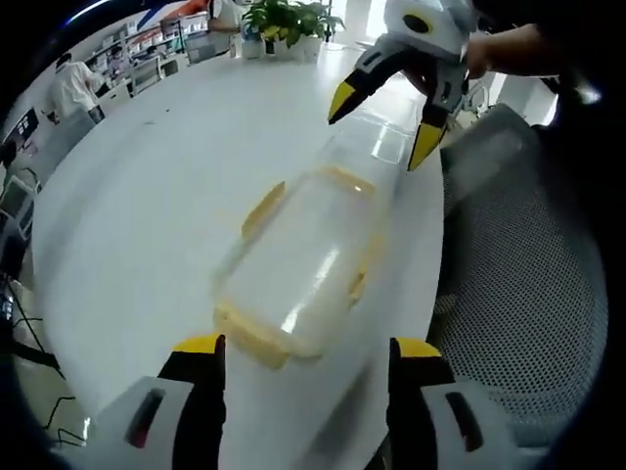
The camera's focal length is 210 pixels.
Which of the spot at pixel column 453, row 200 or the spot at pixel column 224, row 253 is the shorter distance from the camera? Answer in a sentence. I'd say the spot at pixel column 224, row 253.
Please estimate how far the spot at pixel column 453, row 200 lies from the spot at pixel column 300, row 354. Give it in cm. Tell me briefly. Looks like 30.4 cm.
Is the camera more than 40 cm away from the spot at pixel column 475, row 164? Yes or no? No
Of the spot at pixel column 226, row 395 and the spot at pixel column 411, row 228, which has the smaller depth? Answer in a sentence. It's the spot at pixel column 226, row 395.
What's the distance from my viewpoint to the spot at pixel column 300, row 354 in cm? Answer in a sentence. The spot at pixel column 300, row 354 sits about 14.2 cm away.
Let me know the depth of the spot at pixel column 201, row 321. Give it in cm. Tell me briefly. 14.7 cm from the camera.
